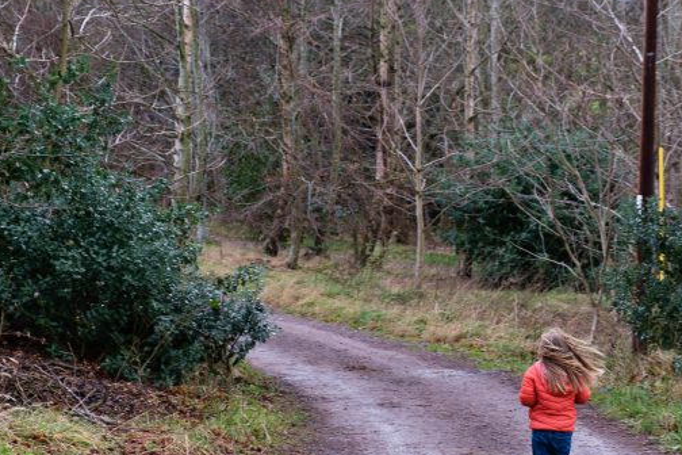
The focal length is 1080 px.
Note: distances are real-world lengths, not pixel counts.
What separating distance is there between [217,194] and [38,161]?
2136 centimetres

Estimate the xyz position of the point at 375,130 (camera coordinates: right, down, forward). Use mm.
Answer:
(919, -2561, 28634)

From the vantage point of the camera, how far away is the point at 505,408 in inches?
518

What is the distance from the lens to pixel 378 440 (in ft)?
37.2

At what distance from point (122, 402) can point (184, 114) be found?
14.4 m

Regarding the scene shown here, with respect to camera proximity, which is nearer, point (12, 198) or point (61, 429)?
point (61, 429)

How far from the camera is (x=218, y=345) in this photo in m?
13.4

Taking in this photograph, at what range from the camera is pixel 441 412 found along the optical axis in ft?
42.6

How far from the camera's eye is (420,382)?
50.0 feet

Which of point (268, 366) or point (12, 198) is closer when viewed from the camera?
point (12, 198)

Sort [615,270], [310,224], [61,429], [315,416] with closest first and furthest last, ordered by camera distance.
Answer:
1. [61,429]
2. [315,416]
3. [615,270]
4. [310,224]

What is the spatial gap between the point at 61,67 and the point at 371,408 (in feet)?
19.6

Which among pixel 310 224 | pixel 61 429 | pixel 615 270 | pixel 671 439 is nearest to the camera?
pixel 61 429

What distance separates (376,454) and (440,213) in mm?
18719

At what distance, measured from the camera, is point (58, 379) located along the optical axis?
425 inches

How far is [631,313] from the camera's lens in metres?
14.9

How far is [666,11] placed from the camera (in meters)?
21.1

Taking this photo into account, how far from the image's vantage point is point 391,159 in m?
27.2

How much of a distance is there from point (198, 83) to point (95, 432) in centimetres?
1835

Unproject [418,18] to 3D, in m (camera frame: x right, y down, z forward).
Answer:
(1.79, -4.78, 24.77)

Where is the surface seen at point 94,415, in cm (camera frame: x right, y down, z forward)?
(-230, 175, 1016)

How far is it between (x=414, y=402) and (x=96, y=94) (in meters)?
5.48

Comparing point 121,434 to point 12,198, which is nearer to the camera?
point 121,434
